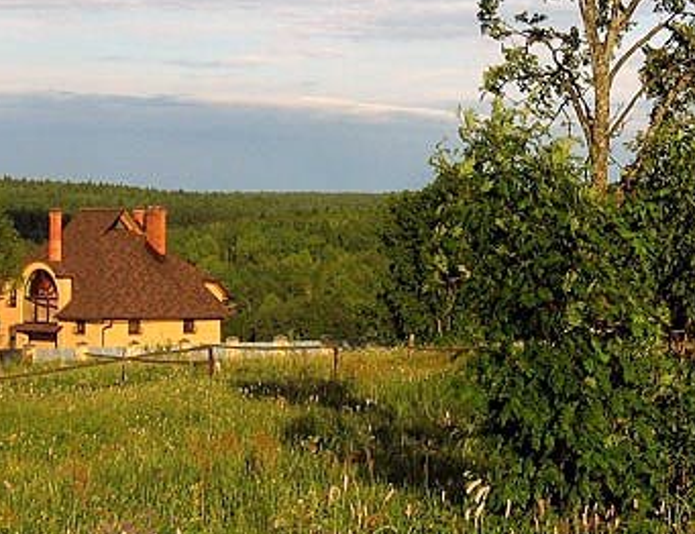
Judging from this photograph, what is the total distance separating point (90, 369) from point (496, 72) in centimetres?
1357

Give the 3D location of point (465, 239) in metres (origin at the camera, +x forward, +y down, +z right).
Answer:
(12.99, -0.24, 1.05)

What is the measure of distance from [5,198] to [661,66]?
36503 mm

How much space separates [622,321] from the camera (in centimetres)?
1234

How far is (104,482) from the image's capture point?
643 inches

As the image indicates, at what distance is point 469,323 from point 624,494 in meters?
1.97

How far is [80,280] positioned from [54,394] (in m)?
35.7

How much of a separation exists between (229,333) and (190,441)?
204 feet

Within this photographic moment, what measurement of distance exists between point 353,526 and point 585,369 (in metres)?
2.42

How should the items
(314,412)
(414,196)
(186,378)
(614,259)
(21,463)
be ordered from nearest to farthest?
(614,259) → (21,463) → (314,412) → (186,378) → (414,196)

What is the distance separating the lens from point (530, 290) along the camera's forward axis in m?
12.5

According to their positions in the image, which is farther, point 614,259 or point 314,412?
point 314,412

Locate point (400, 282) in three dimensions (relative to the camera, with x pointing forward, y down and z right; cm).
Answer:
(5436, 56, 196)

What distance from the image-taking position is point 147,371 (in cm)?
3080

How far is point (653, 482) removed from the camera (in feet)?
40.8

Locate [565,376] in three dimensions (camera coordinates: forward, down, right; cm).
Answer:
(1233, 92, 183)

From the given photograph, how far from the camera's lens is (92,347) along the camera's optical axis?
5914cm

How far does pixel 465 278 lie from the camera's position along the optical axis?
515 inches

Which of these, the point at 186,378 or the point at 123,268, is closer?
the point at 186,378

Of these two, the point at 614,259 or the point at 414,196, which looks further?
the point at 414,196

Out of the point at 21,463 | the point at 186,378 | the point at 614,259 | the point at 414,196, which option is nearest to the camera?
the point at 614,259

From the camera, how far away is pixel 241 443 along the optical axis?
18.5 metres

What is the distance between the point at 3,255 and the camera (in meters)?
47.7
